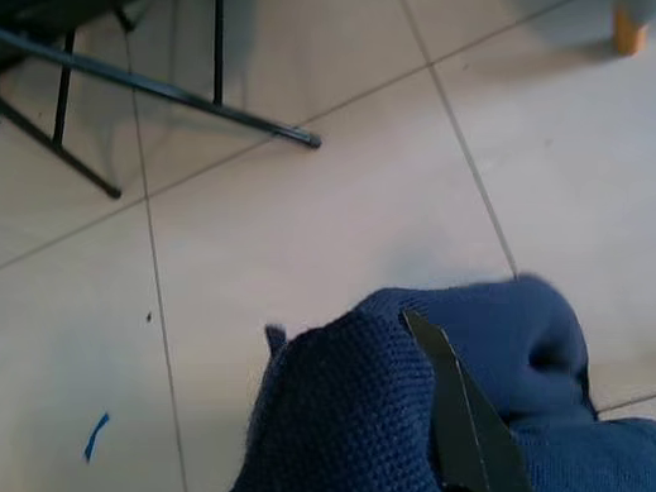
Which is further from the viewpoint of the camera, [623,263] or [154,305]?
[154,305]

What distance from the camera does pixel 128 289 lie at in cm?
97.6

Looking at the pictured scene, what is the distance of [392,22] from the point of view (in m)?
0.905

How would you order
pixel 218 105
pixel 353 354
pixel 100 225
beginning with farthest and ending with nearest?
pixel 100 225 → pixel 218 105 → pixel 353 354

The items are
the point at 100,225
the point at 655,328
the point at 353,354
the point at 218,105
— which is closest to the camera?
the point at 353,354

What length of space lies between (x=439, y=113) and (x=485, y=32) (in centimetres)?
15.7

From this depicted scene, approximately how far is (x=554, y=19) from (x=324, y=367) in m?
0.897

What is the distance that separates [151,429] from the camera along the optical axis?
87.9cm

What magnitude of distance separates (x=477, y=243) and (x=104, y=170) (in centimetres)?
77.6

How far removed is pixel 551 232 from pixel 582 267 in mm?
65

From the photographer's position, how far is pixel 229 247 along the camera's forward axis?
911 millimetres

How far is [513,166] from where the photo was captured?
754mm

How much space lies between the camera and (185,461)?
0.841 meters

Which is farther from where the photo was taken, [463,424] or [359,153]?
[359,153]

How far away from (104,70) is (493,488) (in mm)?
731

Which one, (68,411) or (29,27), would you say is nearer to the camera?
(29,27)

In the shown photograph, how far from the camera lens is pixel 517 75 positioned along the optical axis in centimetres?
79.5

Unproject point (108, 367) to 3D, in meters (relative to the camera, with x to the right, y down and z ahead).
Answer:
(-0.401, 0.222, 0.946)

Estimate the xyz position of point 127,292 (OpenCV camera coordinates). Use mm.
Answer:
(-377, 88, 975)

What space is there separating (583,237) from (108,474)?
858mm

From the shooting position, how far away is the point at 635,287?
0.637 meters

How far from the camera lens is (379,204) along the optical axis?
2.704 ft

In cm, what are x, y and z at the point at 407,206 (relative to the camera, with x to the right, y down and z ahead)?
(12.6, -6.1, 80.4)
